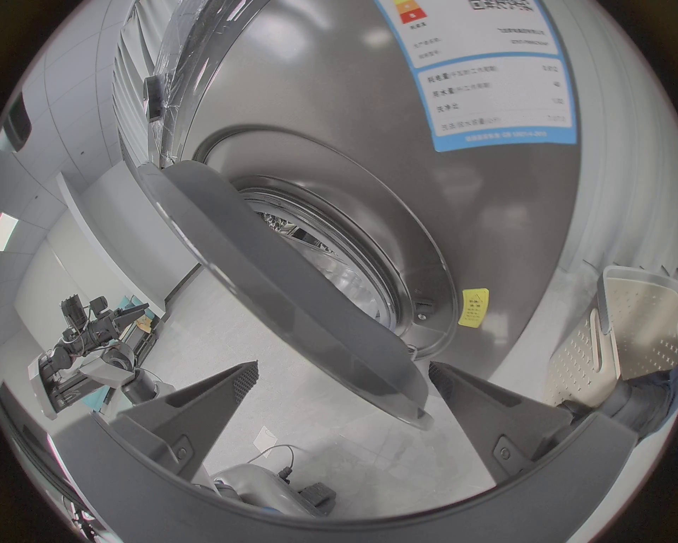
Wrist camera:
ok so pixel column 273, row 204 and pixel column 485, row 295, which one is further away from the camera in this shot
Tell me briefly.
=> Pixel column 273, row 204 is deeper.
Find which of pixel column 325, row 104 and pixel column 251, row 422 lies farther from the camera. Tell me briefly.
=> Pixel column 251, row 422 is further.
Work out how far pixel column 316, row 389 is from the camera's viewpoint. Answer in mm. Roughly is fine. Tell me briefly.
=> I'd estimate 609 millimetres.
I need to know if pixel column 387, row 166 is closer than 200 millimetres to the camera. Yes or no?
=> yes
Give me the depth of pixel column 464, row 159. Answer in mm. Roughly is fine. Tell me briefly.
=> The depth is 63 millimetres.
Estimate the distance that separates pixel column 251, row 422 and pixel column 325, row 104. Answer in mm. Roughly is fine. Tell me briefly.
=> It comes to 945 millimetres.
